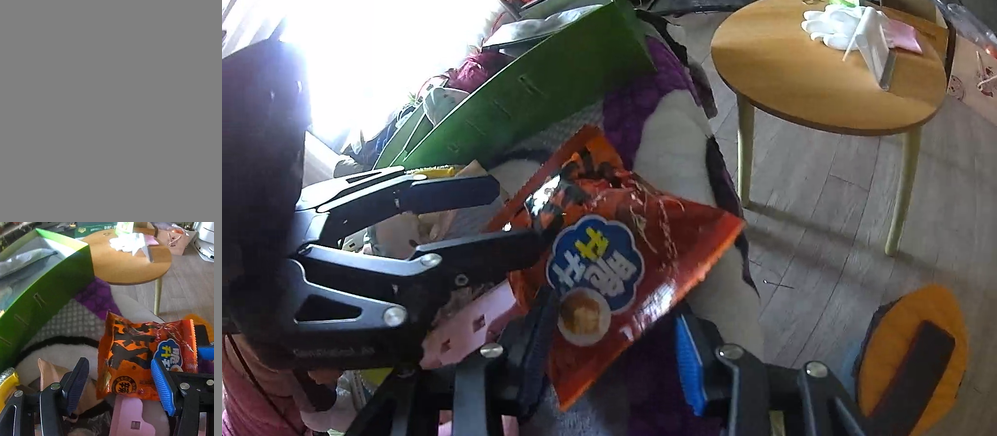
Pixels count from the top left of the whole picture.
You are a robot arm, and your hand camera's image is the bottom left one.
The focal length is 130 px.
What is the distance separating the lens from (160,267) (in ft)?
1.25

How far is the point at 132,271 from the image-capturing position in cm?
37.7

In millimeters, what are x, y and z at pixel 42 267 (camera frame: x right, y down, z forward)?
(-130, -119, 224)

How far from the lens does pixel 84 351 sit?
166 mm

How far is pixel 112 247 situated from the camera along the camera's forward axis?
425mm

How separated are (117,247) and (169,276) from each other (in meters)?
0.67

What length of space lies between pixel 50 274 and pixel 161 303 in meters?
0.79

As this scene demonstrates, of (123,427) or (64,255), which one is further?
(64,255)

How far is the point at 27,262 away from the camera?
0.20 m

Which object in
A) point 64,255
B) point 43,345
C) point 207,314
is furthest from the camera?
point 207,314

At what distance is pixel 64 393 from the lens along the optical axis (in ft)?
0.24

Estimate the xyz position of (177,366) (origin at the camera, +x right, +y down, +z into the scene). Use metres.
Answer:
(0.076, 0.042, 0.129)

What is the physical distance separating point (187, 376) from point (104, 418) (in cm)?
9.8

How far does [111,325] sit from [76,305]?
7.7cm

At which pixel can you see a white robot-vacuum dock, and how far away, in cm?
(212,233), 80.9 cm

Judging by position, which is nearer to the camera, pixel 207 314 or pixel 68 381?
pixel 68 381

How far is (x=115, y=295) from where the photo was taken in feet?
0.65

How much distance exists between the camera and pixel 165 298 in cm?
82.1
